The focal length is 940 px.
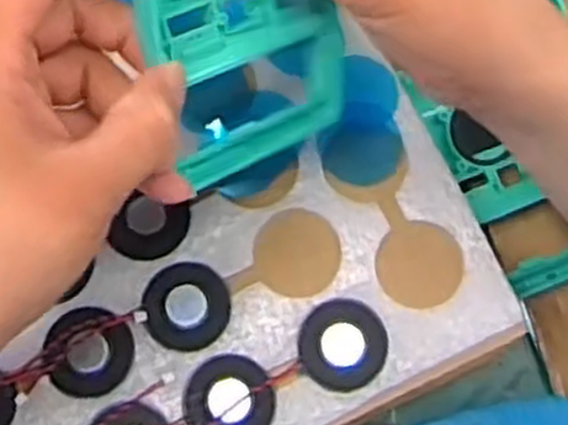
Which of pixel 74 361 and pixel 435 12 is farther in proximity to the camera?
pixel 74 361

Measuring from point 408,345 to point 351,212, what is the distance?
5.7cm

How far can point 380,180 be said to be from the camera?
1.262ft

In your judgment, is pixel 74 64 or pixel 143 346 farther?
pixel 143 346

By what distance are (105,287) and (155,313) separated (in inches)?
0.88

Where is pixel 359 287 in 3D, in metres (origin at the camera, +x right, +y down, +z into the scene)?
(0.029, 0.029, 0.370)

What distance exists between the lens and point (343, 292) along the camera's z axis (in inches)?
14.50

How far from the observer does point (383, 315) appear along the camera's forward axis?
0.368m

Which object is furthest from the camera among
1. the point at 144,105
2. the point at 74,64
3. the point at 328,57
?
the point at 328,57

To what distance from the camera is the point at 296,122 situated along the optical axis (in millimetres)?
346

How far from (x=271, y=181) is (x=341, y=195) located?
0.096ft

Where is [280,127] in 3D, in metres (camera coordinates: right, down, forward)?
(-0.001, -0.031, 0.340)

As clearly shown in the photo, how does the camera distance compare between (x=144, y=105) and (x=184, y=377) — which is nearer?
(x=144, y=105)

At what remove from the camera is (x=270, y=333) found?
365mm

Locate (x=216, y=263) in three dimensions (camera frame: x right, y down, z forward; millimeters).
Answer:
(-27, 20, 372)

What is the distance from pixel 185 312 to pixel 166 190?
0.269 ft

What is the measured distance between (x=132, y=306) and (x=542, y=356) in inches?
7.70

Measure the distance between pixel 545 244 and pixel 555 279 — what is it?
17 mm

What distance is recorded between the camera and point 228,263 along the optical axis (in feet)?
1.222

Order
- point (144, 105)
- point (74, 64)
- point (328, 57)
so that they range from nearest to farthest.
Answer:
point (144, 105) < point (74, 64) < point (328, 57)

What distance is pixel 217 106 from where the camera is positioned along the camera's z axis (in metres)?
0.387

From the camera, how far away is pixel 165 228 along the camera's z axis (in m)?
0.375

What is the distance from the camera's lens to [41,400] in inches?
14.19
